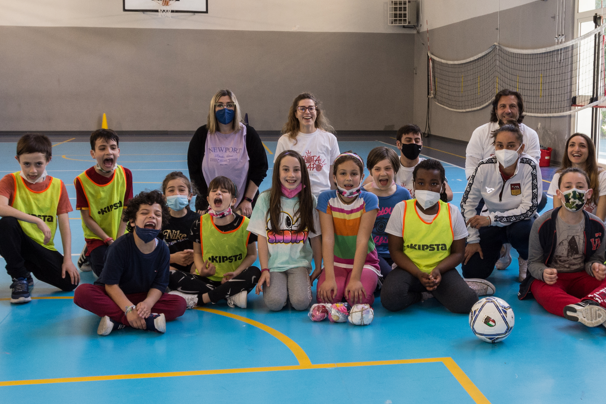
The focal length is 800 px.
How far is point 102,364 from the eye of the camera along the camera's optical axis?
3990 millimetres

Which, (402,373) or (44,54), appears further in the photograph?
(44,54)

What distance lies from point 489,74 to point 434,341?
12.6m

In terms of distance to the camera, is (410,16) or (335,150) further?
(410,16)

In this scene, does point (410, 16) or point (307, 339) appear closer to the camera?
point (307, 339)

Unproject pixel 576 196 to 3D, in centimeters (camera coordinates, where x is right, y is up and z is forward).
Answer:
(164, 3, 466)

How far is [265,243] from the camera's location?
495 cm

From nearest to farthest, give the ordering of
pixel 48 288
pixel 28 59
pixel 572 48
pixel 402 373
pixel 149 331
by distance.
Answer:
1. pixel 402 373
2. pixel 149 331
3. pixel 48 288
4. pixel 572 48
5. pixel 28 59

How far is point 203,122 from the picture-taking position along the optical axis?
21639 millimetres

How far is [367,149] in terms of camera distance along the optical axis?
16.6 m

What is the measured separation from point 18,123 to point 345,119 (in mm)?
8520

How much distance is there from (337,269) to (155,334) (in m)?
1.18

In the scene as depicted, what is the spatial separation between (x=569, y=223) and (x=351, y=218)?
4.43 ft

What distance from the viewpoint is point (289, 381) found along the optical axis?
3672mm

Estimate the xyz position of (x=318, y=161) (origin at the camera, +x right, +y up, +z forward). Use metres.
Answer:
(0.12, 0.31, 6.02)

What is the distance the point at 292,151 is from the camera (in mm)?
5039

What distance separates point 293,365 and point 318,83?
59.3 feet

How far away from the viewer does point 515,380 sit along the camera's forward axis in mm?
3620

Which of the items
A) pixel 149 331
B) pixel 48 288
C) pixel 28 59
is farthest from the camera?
pixel 28 59

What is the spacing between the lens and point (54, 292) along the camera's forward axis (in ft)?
18.1

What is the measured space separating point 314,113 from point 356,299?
67.4 inches

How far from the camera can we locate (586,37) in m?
11.8

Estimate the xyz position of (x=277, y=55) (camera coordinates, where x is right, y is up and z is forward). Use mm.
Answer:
(-654, 3889, 21296)
